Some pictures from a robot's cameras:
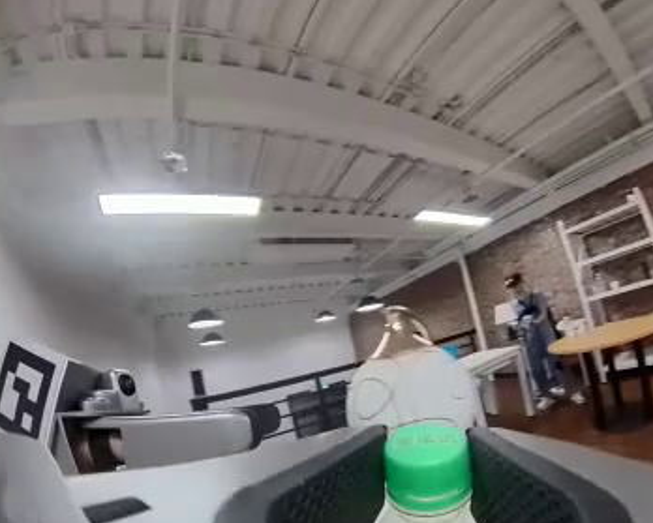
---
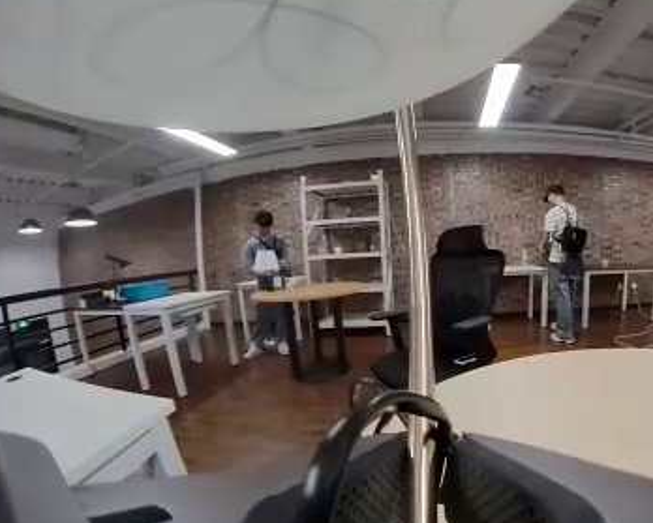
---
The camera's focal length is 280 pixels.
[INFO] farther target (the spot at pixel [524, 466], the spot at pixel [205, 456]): spot at pixel [205, 456]
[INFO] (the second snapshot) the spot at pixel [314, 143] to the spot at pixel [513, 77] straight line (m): 2.8
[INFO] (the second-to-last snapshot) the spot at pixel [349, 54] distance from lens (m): 1.8
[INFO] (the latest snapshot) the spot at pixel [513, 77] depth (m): 1.7
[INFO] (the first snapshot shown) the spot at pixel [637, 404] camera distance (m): 1.2
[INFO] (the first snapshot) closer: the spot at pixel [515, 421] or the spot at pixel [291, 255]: spot at pixel [515, 421]
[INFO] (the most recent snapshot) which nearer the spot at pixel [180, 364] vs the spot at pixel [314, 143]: spot at pixel [180, 364]
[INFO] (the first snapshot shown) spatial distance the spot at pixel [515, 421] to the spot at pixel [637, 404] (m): 1.2
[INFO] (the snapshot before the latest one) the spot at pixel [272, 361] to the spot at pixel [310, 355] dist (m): 0.8
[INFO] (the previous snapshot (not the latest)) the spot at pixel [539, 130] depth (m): 2.4
